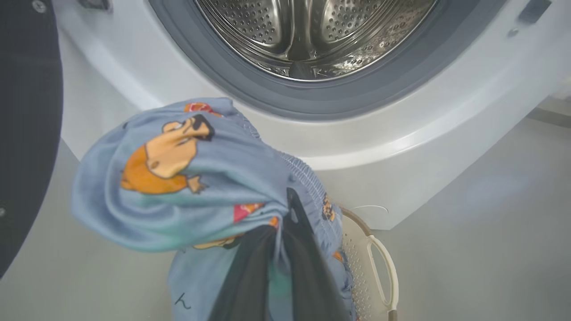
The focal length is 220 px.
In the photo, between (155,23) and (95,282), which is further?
(95,282)

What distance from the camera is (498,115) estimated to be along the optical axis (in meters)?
0.269

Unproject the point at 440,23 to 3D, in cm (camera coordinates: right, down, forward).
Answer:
(16.2, -13.9, 22.2)

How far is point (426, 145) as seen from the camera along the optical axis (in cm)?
30.3

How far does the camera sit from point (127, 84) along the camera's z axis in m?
0.220

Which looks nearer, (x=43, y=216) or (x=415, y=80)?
(x=415, y=80)

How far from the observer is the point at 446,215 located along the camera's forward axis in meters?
0.593

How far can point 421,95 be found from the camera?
0.261 meters

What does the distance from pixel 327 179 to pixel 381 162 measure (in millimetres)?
85

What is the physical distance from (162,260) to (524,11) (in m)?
0.598

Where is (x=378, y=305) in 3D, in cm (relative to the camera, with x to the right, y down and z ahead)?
(13.6, 21.7, 31.7)

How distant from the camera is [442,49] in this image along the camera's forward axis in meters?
0.220

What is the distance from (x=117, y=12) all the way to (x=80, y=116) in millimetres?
130

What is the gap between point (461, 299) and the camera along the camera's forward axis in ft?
1.474

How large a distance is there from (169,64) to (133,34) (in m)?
0.037

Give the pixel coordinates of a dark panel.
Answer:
[26, 112]

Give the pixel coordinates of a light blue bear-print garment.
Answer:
(187,178)

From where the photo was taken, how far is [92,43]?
190 millimetres
